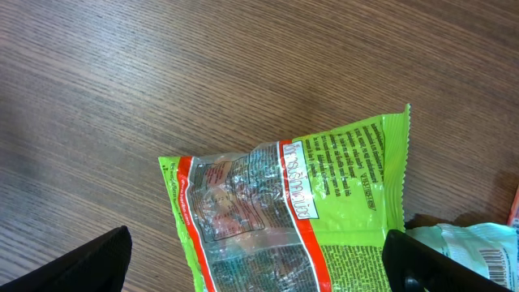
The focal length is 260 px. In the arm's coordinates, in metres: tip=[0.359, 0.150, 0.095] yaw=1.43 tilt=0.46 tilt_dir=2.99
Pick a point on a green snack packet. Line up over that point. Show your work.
Green snack packet: at (300, 212)
Where the gripper would land: (256, 207)
Gap right in the image ≈ 0.024 m
Gap up in the image ≈ -0.002 m
Image right, in the arm's axes = (cos(yaw), sin(yaw)) = (cos(1.43), sin(1.43)) = (0.140, 0.990)
Image up, in the arm's axes = (-sin(yaw), cos(yaw)) = (-0.990, 0.140)
Move = gap right × image right + gap up × image up = 0.024 × (0.140, 0.990) + (-0.002) × (-0.990, 0.140) = (0.005, 0.023) m
Goal = tip + move = (0.359, 0.150) + (0.005, 0.023) = (0.364, 0.173) m
Distance to move = √(0.005² + 0.023²) = 0.024 m
Already lined up (within 0.02 m)? 0.024 ≥ 0.02, so no
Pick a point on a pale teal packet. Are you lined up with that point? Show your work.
Pale teal packet: at (478, 251)
Where the gripper would land: (256, 207)
Gap right in the image ≈ 0.149 m
Gap up in the image ≈ -0.033 m
Image right, in the arm's axes = (cos(yaw), sin(yaw)) = (cos(1.43), sin(1.43)) = (0.140, 0.990)
Image up, in the arm's axes = (-sin(yaw), cos(yaw)) = (-0.990, 0.140)
Move = gap right × image right + gap up × image up = 0.149 × (0.140, 0.990) + (-0.033) × (-0.990, 0.140) = (0.054, 0.143) m
Goal = tip + move = (0.359, 0.150) + (0.054, 0.143) = (0.413, 0.293) m
Distance to move = √(0.054² + 0.143²) = 0.153 m
Lined up (within 0.02 m)? 0.153 ≥ 0.02, so no
